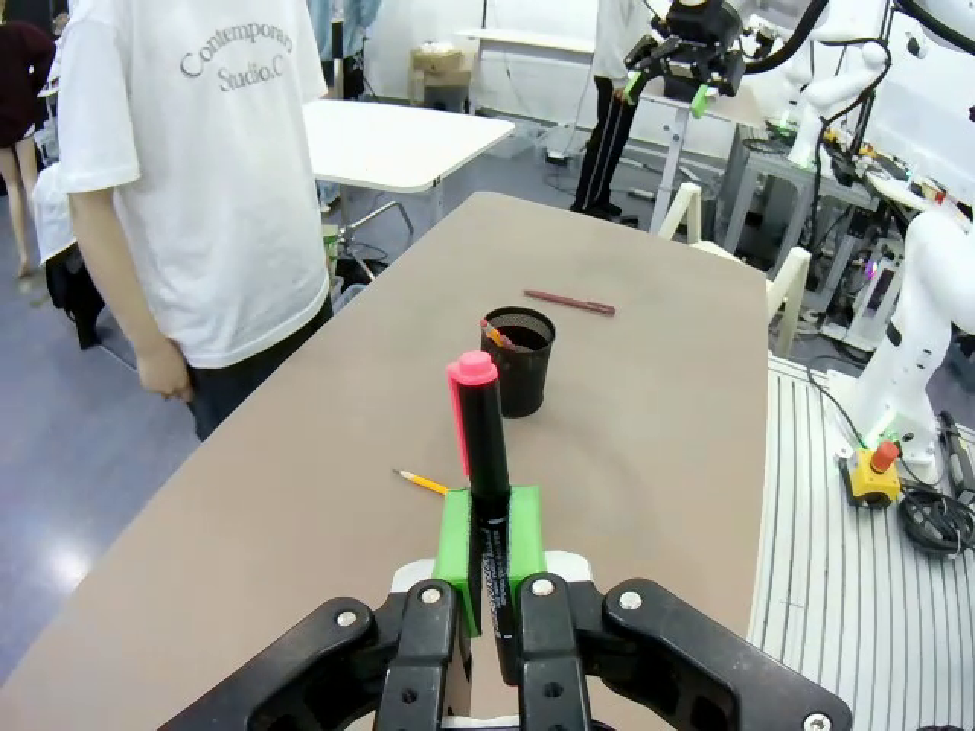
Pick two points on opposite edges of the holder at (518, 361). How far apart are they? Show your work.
Physical span ≈ 12.8 cm
Edge pixels: (517, 306), (517, 418)
Apparent span = 418 - 306 = 112 px
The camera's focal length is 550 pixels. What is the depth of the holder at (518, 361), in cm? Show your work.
Depth = focal length * physical span / apparent span = 550 * 12.8 / 112 = 62.9 cm
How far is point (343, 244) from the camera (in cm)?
242.4
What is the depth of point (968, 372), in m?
2.344
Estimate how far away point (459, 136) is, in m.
1.375
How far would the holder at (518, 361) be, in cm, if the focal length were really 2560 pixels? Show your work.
Depth = focal length * physical span / apparent span = 2560 * 12.8 / 112 = 292.6 cm
